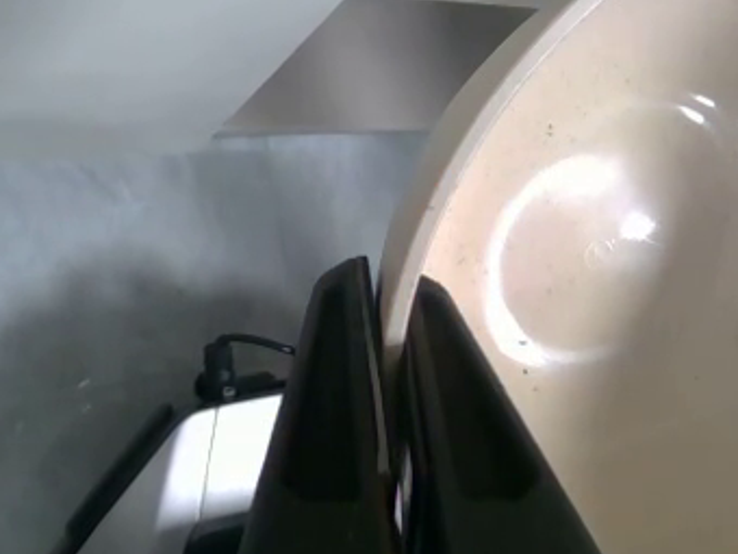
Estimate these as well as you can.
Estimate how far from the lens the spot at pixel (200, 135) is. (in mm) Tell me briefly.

Close to 646 mm.

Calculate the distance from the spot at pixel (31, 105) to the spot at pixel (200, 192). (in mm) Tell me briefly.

284 mm

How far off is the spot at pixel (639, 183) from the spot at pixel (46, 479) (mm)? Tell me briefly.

About 687 mm apart.

